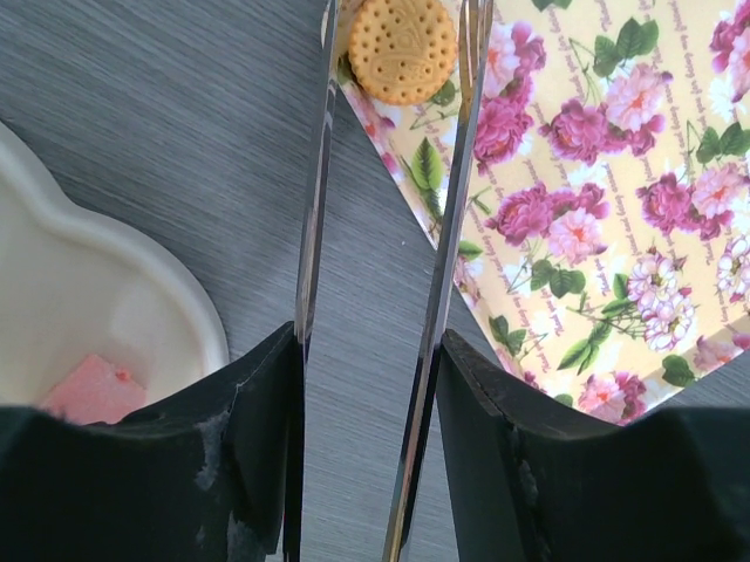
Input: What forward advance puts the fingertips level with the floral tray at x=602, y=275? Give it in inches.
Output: approx. 3.6 in
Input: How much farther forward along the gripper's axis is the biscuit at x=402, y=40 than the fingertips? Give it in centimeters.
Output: approx. 12.6 cm
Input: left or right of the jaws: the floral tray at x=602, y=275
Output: right
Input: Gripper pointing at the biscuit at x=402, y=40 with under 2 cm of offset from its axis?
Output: nope
